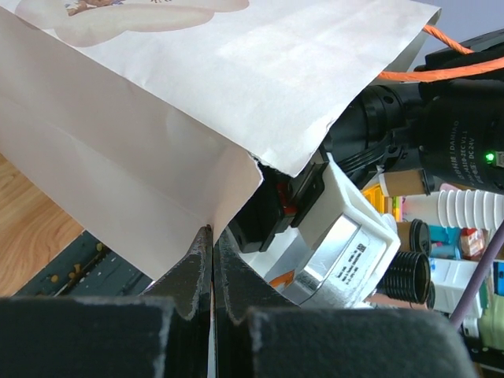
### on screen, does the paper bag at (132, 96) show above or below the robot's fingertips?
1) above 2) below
1)

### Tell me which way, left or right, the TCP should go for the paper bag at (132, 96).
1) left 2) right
1)

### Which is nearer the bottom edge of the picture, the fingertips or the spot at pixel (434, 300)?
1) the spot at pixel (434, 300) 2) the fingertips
1)

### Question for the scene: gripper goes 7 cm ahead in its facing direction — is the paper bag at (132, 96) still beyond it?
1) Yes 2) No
2)

